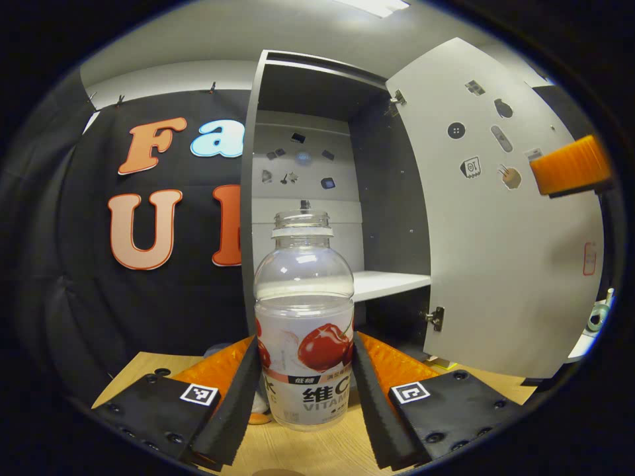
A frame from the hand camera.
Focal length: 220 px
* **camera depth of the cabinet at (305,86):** 444 mm
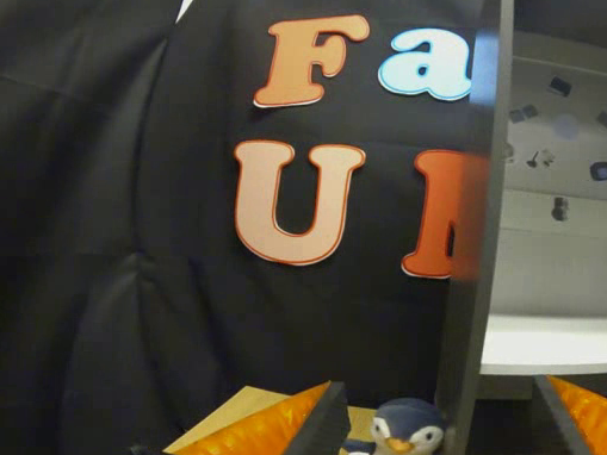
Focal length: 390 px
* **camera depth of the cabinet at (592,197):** 514 mm
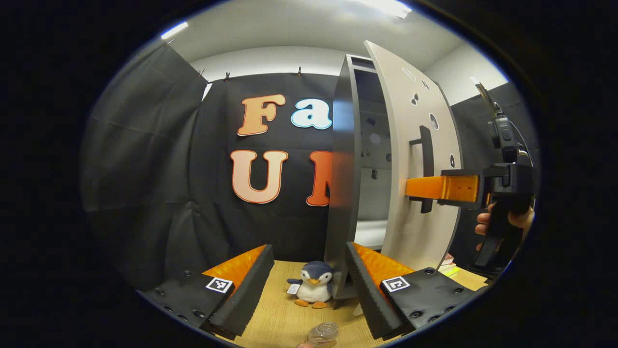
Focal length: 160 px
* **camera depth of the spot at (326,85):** 815 mm
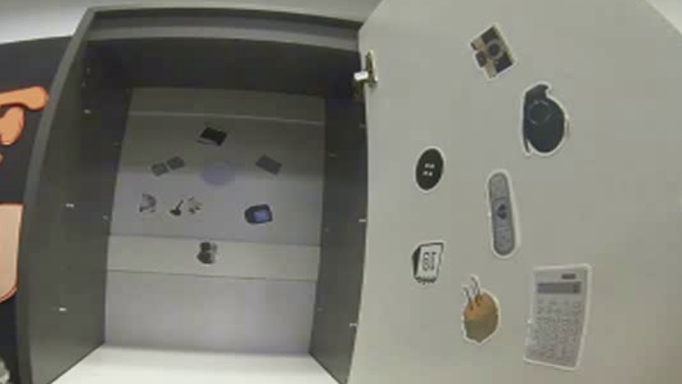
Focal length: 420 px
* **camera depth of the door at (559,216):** 197 mm
